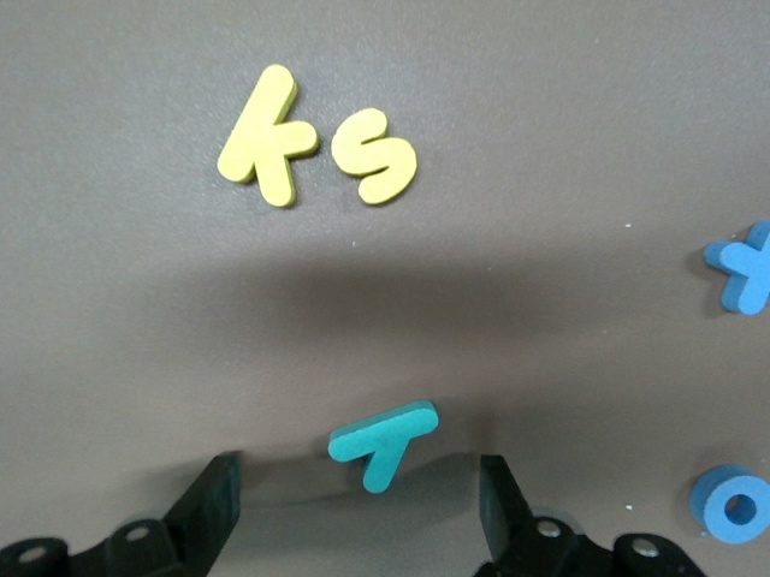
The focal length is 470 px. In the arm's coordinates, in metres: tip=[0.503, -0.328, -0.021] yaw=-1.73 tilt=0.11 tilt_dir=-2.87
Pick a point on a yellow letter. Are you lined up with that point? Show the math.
Yellow letter: pixel (260, 144)
Where the gripper would land: (359, 469)
Offset right in the image ≈ -0.024 m
Offset up in the image ≈ 0.109 m
Image right, in the arm's axes = (cos(yaw), sin(yaw)) = (cos(-1.73), sin(-1.73)) = (-0.159, -0.987)
Image up, in the arm's axes = (-sin(yaw), cos(yaw)) = (0.987, -0.159)
Move = offset right × image right + offset up × image up = -0.024 × (-0.159, -0.987) + 0.109 × (0.987, -0.159) = (0.111, 0.006) m
Goal = tip + move = (0.503, -0.328) + (0.111, 0.006) = (0.614, -0.322) m
Length of the move = √(0.111² + 0.006²) = 0.111 m
Lined up (within 0.02 m)? 0.111 ≥ 0.02, so no
